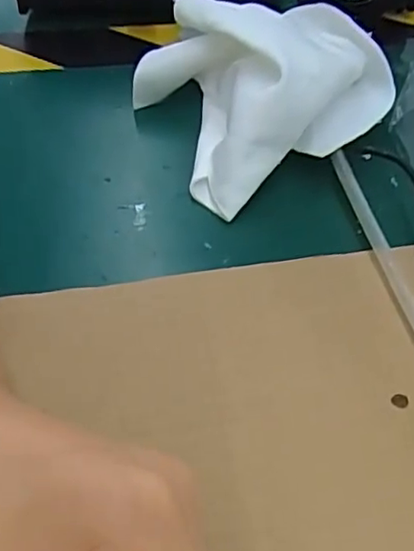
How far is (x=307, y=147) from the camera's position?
283 millimetres

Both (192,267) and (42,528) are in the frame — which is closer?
(42,528)

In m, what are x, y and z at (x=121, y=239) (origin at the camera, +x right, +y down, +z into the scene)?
(-0.038, -0.016, 0.261)

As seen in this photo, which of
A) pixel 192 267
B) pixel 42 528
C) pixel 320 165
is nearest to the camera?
pixel 42 528

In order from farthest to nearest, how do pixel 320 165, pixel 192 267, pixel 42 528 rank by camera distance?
1. pixel 320 165
2. pixel 192 267
3. pixel 42 528

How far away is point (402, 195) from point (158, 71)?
0.137 m

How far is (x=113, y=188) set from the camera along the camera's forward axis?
0.283m

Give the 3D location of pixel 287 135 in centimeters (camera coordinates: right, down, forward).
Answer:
(3.5, -6.2, 26.8)

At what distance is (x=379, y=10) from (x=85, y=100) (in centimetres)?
18.9

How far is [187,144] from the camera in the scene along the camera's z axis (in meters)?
0.299

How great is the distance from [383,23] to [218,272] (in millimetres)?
233

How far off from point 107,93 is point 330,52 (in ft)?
0.402

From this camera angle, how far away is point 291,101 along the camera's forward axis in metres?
0.260

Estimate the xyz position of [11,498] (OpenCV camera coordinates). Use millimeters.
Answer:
(-43, 49, 121)

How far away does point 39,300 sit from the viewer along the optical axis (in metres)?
0.237

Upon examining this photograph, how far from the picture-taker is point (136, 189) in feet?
0.923

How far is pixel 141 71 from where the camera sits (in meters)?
0.309

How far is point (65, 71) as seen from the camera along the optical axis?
1.115 ft

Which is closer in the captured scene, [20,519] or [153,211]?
[20,519]

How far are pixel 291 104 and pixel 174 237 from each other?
2.98 inches

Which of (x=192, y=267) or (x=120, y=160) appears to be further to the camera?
(x=120, y=160)

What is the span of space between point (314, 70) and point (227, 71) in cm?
5.6

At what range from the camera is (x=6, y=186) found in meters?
0.297
